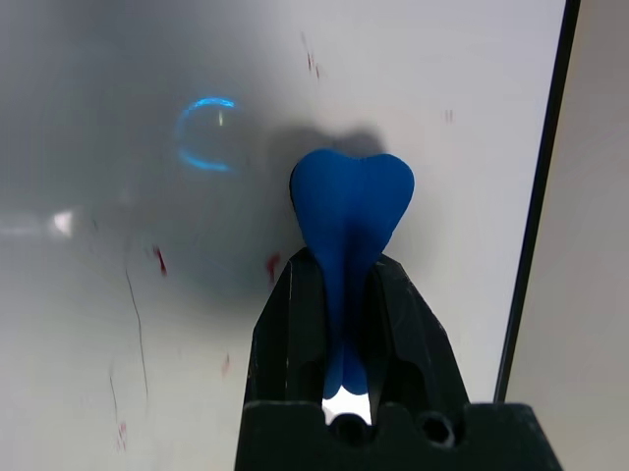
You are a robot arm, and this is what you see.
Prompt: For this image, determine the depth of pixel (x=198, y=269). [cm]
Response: In this image, the depth of pixel (x=198, y=269) is roughly 12.4 cm.

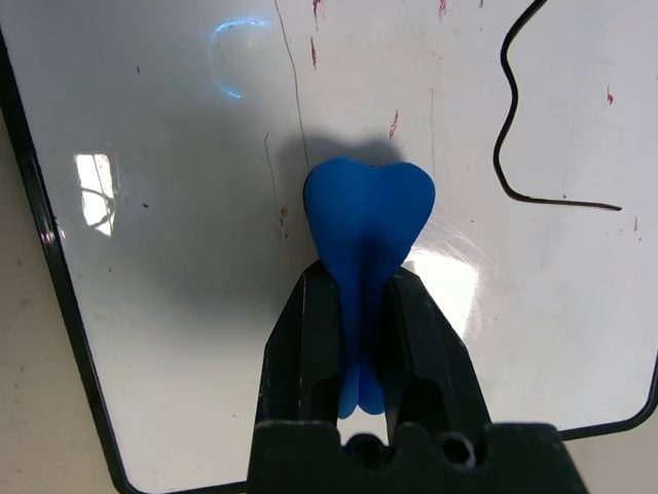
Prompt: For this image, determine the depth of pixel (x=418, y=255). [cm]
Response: In this image, the depth of pixel (x=418, y=255) is roughly 13.4 cm.

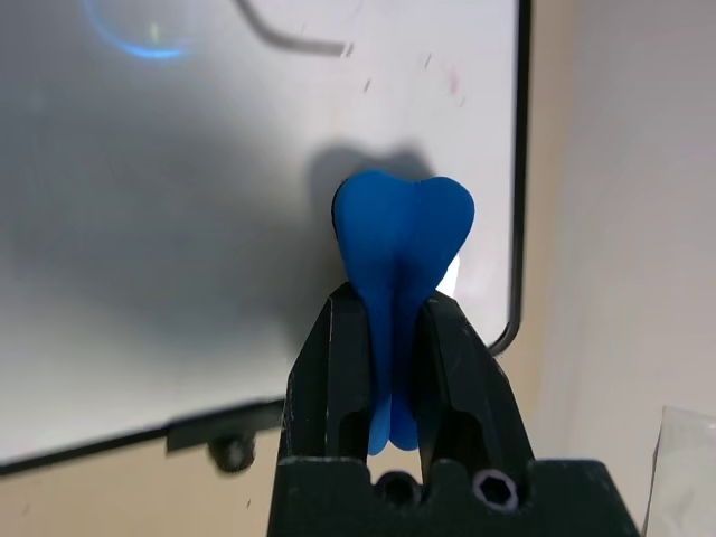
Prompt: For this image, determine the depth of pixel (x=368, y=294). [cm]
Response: In this image, the depth of pixel (x=368, y=294) is roughly 11.0 cm.

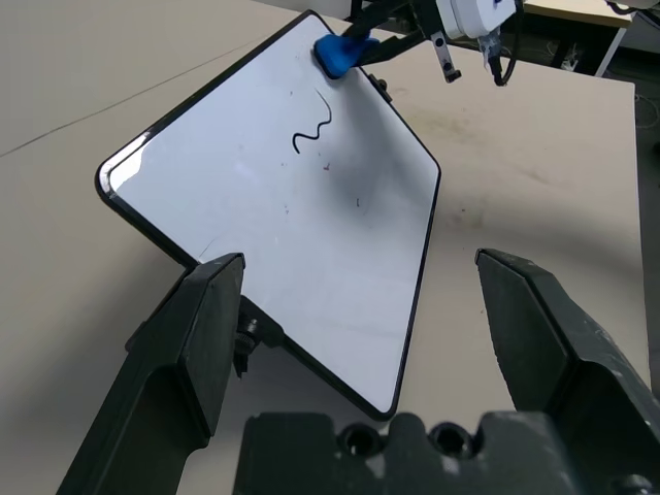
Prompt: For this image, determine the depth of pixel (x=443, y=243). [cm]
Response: In this image, the depth of pixel (x=443, y=243) is roughly 15.1 cm.

